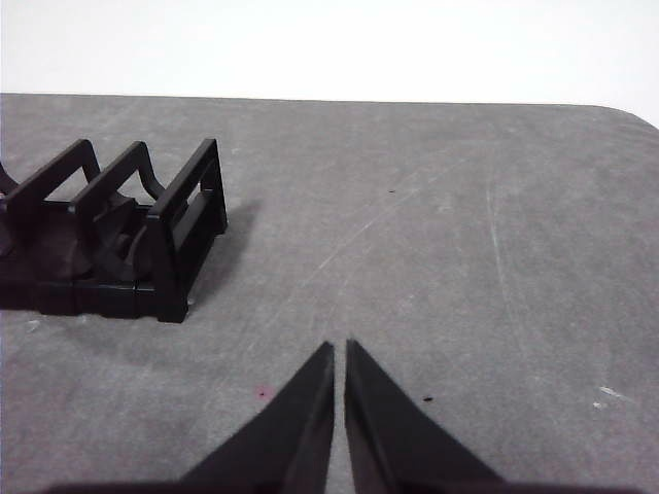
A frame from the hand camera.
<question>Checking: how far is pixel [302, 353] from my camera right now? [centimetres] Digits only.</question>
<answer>27.5</answer>
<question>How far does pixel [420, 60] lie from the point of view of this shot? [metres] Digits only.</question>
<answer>0.657</answer>
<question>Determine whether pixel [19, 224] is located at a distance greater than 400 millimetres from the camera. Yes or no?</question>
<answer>no</answer>
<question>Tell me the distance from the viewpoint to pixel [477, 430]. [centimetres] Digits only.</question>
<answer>23.4</answer>
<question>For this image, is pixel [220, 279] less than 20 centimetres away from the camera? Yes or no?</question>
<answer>no</answer>
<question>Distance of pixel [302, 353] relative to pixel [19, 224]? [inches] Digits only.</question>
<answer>7.1</answer>
